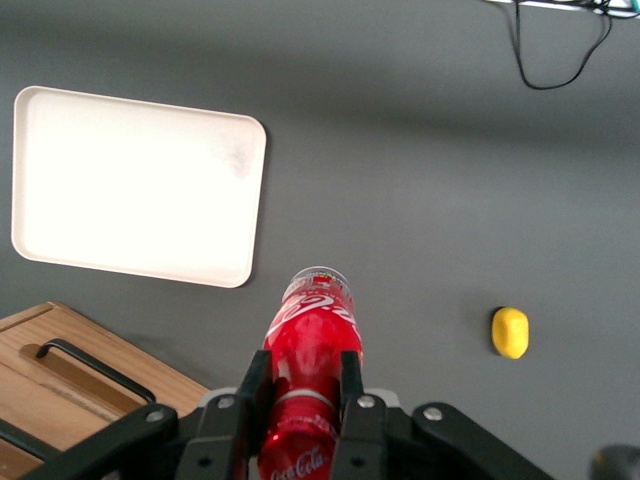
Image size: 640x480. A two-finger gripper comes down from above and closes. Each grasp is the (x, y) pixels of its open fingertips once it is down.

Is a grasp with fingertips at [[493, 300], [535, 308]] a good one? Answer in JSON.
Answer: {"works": false, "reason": "slips"}

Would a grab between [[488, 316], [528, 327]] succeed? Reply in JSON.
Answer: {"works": true}

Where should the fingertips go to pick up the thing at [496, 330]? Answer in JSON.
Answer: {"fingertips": [[483, 332], [529, 327]]}

